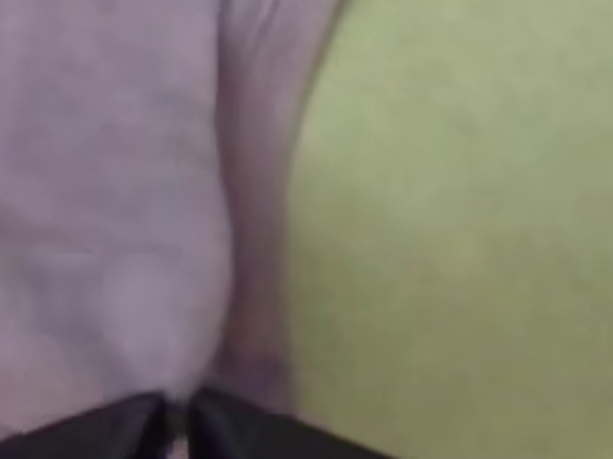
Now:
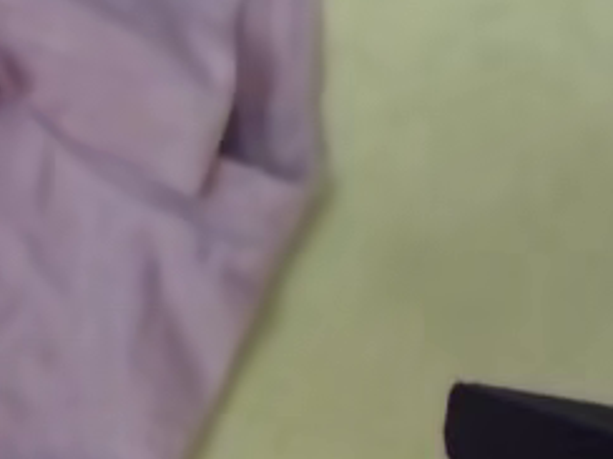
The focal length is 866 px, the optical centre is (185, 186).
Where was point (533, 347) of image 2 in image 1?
out of view
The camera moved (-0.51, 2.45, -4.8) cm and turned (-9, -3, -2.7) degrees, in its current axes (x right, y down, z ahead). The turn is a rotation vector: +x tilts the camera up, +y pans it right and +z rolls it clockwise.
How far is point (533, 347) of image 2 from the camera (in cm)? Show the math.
Same point in image 1: out of view, so can't triangulate
Estimated depth ≈ 21.6 cm
